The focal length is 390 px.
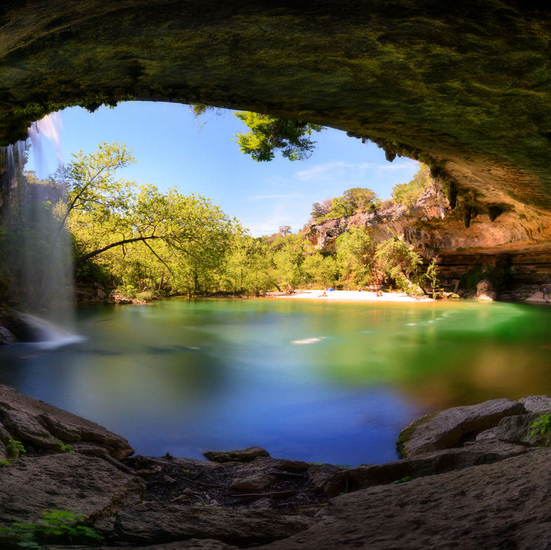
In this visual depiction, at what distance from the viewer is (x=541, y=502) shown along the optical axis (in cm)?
181

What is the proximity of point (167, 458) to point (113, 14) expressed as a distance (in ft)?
14.3

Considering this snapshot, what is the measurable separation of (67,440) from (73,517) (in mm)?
2170

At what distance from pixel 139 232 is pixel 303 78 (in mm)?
16063

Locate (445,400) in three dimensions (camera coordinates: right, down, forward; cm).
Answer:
(298, 222, 678)

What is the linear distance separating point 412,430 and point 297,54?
4.76 m

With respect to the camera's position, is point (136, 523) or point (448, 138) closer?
point (136, 523)

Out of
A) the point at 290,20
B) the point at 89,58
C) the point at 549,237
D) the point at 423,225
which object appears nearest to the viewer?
the point at 290,20

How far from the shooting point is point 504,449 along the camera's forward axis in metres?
3.23

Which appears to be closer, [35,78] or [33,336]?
[35,78]

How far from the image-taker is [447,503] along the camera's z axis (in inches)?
85.2

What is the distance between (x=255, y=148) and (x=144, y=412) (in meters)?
7.54

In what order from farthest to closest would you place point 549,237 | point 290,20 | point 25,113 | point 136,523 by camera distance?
point 549,237, point 25,113, point 290,20, point 136,523

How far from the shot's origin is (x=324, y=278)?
130 ft

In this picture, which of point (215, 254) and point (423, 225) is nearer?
point (215, 254)

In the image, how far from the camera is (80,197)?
57.5 ft

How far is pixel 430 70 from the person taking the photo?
12.6 ft

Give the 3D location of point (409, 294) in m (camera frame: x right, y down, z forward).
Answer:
(10.91, 1.63, 31.41)

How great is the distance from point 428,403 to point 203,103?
5995mm

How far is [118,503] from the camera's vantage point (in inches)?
104

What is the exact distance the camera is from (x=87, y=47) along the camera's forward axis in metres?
3.63

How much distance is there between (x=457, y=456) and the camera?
3273 millimetres

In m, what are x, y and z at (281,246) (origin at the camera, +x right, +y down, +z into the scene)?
(0.86, -4.25, 56.69)
